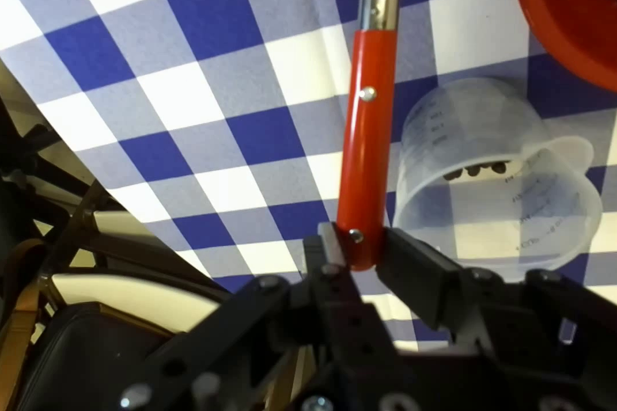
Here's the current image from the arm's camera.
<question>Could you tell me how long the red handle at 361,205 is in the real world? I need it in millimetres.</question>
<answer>close to 87 millimetres</answer>
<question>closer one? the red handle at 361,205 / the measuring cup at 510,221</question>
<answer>the red handle</answer>
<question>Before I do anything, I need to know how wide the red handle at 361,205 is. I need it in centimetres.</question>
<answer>That'd be about 1.6 centimetres.</answer>
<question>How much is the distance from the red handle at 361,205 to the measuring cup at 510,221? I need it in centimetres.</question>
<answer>Roughly 20.1 centimetres.</answer>
